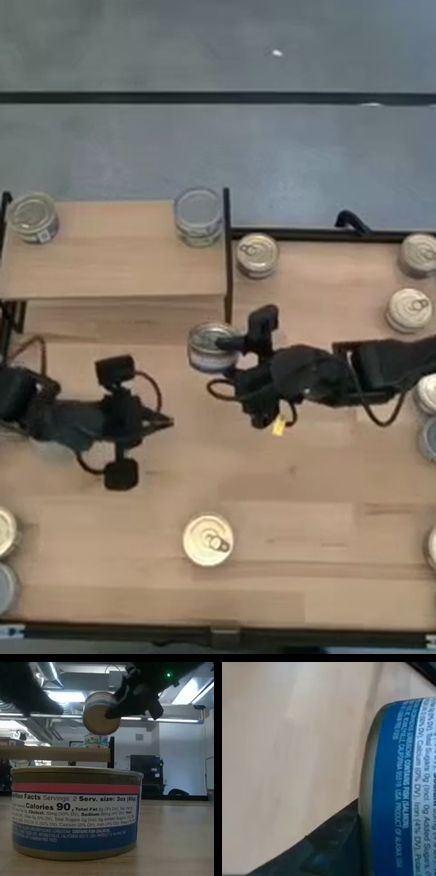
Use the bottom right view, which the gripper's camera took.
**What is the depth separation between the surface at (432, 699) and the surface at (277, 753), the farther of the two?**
Roughly 21.7 centimeters.

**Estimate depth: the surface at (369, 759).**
9.0 centimeters or so.

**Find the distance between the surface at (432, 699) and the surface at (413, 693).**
That's roughly 41.6 centimeters.

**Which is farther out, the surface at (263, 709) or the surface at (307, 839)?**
the surface at (263, 709)

